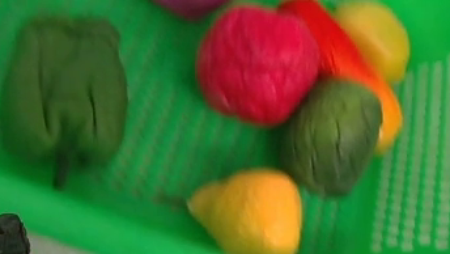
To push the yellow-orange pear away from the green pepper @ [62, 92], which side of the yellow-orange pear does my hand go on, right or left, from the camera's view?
left
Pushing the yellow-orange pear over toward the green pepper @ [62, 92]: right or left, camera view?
left
